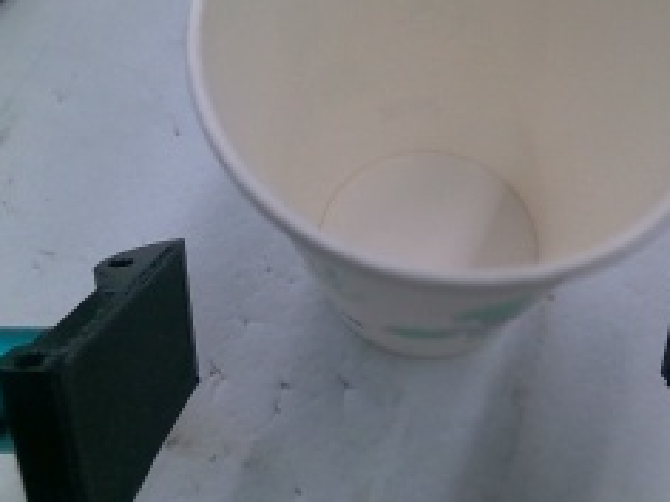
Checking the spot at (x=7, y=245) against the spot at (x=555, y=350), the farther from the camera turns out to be the spot at (x=7, y=245).
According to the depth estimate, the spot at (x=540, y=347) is 141 mm from the camera.
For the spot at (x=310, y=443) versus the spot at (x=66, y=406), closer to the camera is the spot at (x=66, y=406).
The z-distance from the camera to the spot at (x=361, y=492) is 133 mm.
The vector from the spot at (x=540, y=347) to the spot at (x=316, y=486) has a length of 60 mm.
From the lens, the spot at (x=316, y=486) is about 134 mm away.
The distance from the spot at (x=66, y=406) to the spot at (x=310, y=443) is 79 mm.
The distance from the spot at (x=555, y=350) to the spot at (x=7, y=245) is 140 mm.
